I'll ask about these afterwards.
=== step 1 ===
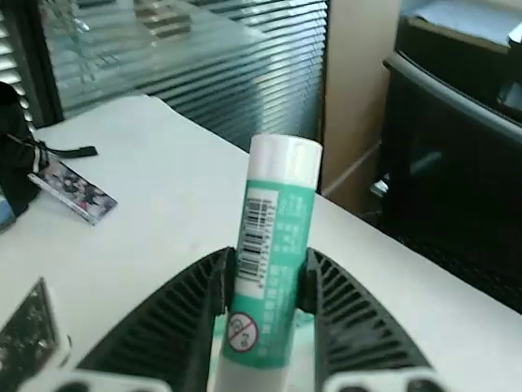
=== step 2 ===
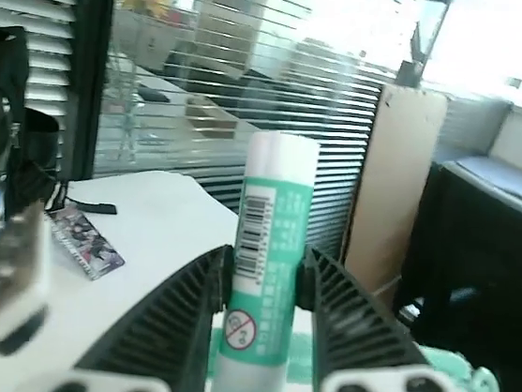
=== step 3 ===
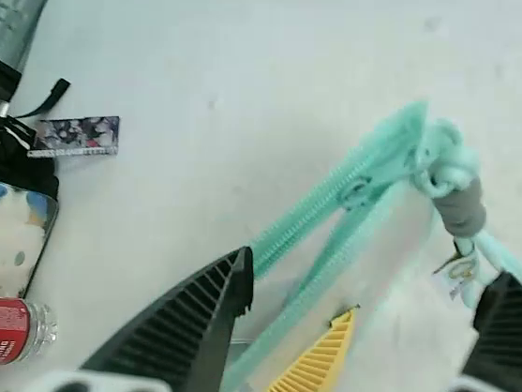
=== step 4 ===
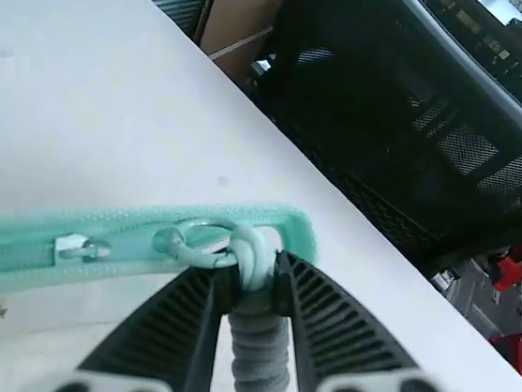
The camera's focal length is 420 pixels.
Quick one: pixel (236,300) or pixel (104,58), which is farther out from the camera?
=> pixel (104,58)
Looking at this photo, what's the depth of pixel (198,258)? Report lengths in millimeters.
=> 123 mm
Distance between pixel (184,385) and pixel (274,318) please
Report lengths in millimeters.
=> 51 mm
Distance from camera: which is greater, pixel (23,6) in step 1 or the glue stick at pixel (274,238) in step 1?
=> pixel (23,6) in step 1
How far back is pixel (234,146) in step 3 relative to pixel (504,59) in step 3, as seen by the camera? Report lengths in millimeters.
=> 97 mm
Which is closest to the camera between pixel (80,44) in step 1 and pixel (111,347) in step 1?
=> pixel (111,347) in step 1
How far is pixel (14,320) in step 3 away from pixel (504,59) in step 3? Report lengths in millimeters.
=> 489 mm
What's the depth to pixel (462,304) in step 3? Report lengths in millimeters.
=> 289 mm
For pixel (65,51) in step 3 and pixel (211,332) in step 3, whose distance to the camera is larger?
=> pixel (65,51) in step 3
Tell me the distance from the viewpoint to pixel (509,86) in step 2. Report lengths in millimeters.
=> 1608 mm
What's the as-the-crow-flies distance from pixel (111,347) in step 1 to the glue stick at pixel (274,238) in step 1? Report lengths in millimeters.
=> 57 mm
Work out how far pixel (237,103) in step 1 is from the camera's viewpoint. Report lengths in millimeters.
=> 1070 mm
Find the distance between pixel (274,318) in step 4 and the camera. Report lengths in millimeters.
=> 130 mm
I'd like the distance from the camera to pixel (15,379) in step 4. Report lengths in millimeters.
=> 253 mm
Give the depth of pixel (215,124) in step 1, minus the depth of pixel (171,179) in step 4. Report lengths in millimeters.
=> 665 mm
